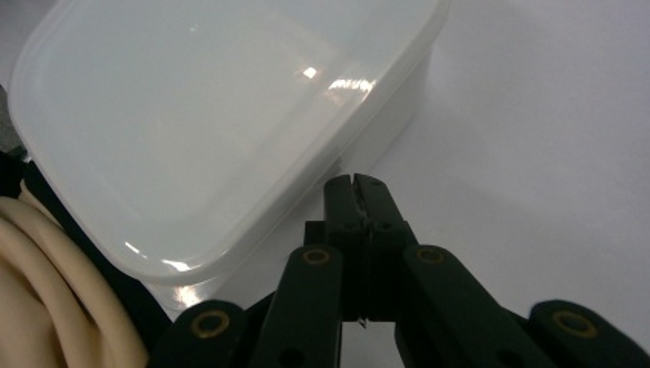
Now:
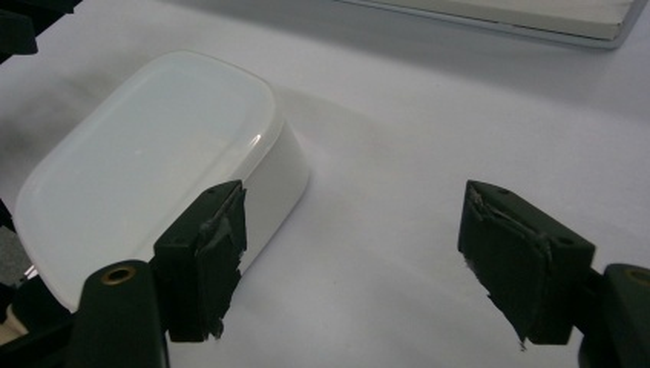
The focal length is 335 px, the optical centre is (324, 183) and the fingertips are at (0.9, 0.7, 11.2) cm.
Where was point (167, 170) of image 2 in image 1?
[241, 76]
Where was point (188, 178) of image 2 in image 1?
[275, 103]
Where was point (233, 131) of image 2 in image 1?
[349, 34]
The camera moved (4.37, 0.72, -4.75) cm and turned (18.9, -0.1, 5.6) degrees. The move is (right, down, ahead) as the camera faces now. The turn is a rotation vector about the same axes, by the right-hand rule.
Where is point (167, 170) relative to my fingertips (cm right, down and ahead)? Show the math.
Match in image 1: (241, 76)
Lens distortion: small
Without the rotation = (241, 76) rotated by (-18.9, 0.1, -5.6) degrees = (241, 198)
Shift in x = 241 − 167 = 74 px
Pixels from centre = 241 − 324 = -83 px
Depth = (focal length × move right − pixels from centre × move ahead) / shift = (335 × 4.37 − (-83) × (-4.75)) / 74 = (1463.95 − 394.25) / 74 = 1069.7 / 74 = 14.5 cm
Right of the camera = (x − centre x) × depth / focal length = (167 − 324) × 14.5 / 335 = -6.8 cm
Down from the camera = (y − centre y) × depth / focal length = (170 − 183) × 14.5 / 335 = -0.6 cm
Offset = (right, down, depth) − fingertips = (-6.8, -0.6, 14.5) − (0.9, 0.7, 11.2) = (-7.7, -1.3, 3.3) cm
Is that point where the fingertips would close? no
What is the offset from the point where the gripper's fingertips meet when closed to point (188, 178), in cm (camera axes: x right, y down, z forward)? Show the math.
Match in image 1: (275, 103)
Lens distortion: small
Without the rotation = (275, 103) rotated by (-18.9, 0.1, -5.6) degrees = (275, 220)
Shift in x = 275 − 188 = 87 px
Pixels from centre = 275 − 324 = -49 px
Depth = (focal length × move right − pixels from centre × move ahead) / shift = (335 × 4.37 − (-49) × (-4.75)) / 87 = (1463.95 − 232.75) / 87 = 1231.2 / 87 = 14.2 cm
Right of the camera = (x − centre x) × depth / focal length = (188 − 324) × 14.2 / 335 = -5.8 cm
Down from the camera = (y − centre y) × depth / focal length = (178 − 183) × 14.2 / 335 = -0.2 cm
Offset = (right, down, depth) − fingertips = (-5.8, -0.2, 14.2) − (0.9, 0.7, 11.2) = (-6.7, -0.9, 3.0) cm
Is that point where the fingertips would close? no
